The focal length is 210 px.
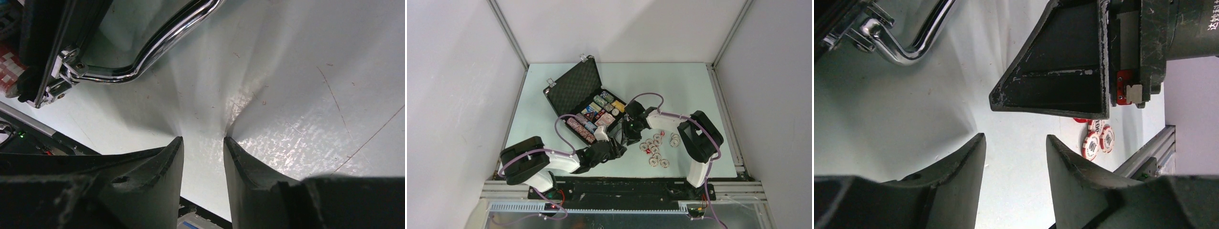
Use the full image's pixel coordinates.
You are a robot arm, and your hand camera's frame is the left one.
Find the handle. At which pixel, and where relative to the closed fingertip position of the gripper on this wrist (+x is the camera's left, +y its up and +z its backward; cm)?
(158, 47), offset (2.4, 5.4, 3.8)

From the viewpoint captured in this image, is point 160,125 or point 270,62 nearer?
point 270,62

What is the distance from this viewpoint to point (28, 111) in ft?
1.024

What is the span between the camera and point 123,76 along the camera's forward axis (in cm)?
13.5

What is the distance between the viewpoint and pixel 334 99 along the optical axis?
3.76 inches

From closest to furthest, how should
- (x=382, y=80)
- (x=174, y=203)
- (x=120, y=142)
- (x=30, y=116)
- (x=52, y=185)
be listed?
1. (x=52, y=185)
2. (x=382, y=80)
3. (x=174, y=203)
4. (x=120, y=142)
5. (x=30, y=116)

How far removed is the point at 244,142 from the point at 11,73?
0.169 meters

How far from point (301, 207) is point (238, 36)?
0.080 m

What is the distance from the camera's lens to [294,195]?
0.129ft

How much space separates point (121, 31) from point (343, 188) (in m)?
0.133

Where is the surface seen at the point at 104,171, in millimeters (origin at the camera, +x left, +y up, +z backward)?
(70, -40, -144)

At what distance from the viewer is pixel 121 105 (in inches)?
7.23

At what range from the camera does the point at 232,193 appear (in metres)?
0.106

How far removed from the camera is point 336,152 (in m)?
0.115

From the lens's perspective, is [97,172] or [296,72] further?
[97,172]

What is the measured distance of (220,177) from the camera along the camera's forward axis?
0.191 m

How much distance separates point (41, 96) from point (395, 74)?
8.29 inches

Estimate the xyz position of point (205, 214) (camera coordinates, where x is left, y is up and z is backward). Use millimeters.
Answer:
(-1, -133, -273)
